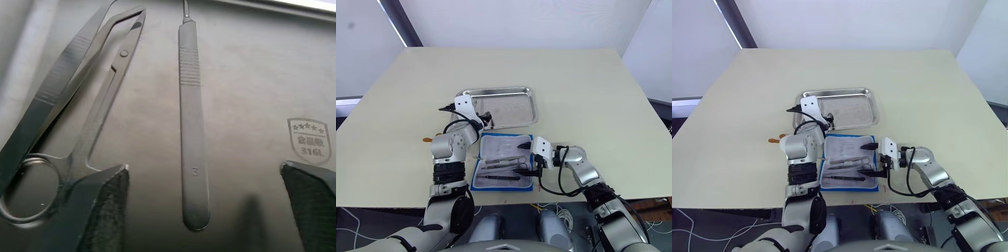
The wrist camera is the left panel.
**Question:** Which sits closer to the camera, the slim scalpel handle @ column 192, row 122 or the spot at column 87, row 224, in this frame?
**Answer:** It's the spot at column 87, row 224.

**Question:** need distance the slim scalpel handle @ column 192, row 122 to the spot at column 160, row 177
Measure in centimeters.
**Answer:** Roughly 2.7 centimeters.

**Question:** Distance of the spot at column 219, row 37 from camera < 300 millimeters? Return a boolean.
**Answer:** true

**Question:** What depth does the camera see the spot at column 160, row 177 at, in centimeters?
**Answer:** That's 10.5 centimeters.

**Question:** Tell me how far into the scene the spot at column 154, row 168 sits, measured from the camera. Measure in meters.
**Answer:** Somewhere near 0.106 meters.

